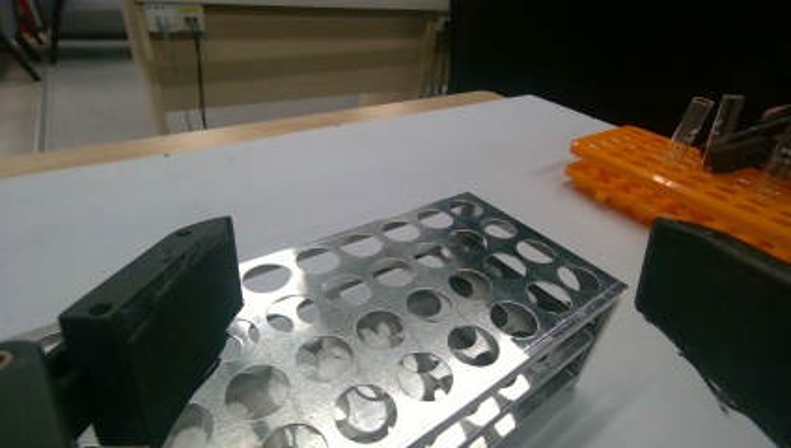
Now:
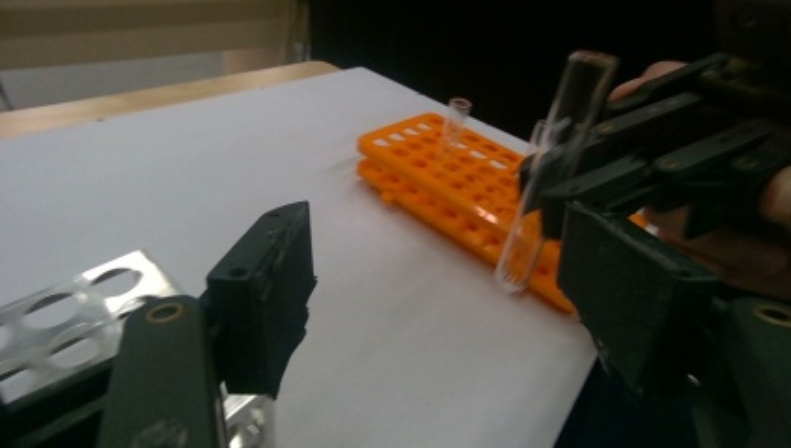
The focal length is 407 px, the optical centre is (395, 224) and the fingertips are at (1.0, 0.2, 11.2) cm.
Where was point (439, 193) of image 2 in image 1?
[668, 188]
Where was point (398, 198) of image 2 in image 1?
[612, 197]
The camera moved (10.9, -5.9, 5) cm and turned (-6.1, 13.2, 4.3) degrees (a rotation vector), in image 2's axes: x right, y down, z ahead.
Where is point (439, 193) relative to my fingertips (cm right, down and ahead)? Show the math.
In image 1: (668, 188)
Lens distortion: small
Without the rotation = (668, 188) rotated by (6.1, -13.2, -4.3) degrees = (547, 135)
Parallax in x = 547 - 439 = 108 px
Pixels from centre = 547 - 395 = 152 px
Depth = (focal length × move right - pixels from centre × move ahead) / parallax = (407 × 10.9 - 152 × 5) / 108 = (4436.3 - 760) / 108 = 3676.3 / 108 = 34.0 cm
Right of the camera = (x - centre x) × depth / focal length = (439 - 395) × 34.0 / 407 = 3.7 cm
Down from the camera = (y - centre y) × depth / focal length = (193 - 224) × 34.0 / 407 = -2.6 cm
Offset = (right, down, depth) - fingertips = (3.7, -2.6, 34.0) - (1.0, 0.2, 11.2) = (2.7, -2.8, 22.8) cm
Between the fingers? no
